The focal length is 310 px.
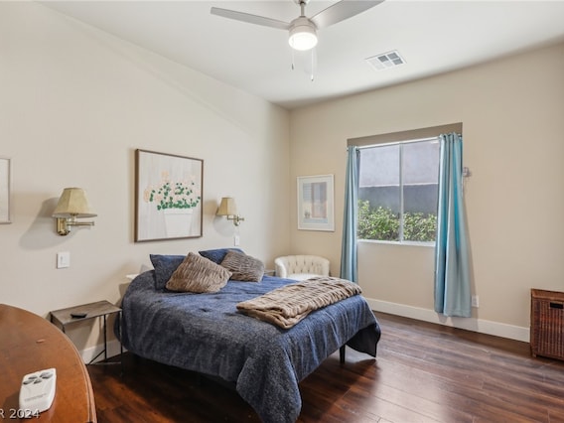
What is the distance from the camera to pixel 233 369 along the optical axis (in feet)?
6.37

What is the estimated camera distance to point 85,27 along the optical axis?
2.85 meters

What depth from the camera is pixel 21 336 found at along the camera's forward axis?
1.52m

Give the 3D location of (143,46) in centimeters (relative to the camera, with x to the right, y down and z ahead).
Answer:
(-138, -166, 319)

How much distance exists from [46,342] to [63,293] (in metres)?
1.51

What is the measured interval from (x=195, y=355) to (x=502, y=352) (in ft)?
9.46

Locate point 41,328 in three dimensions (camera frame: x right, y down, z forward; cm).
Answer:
(-119, 58, 160)

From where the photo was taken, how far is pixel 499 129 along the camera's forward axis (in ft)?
10.8

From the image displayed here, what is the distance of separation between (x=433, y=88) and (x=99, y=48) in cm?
362

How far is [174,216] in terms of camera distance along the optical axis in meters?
3.50

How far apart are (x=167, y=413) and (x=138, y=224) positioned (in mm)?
1738

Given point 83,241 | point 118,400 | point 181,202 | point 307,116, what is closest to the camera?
point 118,400

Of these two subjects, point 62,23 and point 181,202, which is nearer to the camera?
point 62,23

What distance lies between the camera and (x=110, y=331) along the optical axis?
3.04 metres

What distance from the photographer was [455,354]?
2.91 m

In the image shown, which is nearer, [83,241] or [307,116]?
[83,241]

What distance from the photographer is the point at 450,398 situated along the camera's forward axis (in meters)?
2.23

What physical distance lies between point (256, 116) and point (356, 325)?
319 centimetres

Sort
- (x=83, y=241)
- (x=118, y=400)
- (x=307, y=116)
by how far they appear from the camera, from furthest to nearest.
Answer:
1. (x=307, y=116)
2. (x=83, y=241)
3. (x=118, y=400)

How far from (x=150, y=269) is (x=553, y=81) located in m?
4.53

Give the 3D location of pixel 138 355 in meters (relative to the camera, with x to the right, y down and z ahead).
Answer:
(-1.26, 1.27, 2.81)

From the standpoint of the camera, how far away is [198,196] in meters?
3.73

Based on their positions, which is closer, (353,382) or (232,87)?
(353,382)
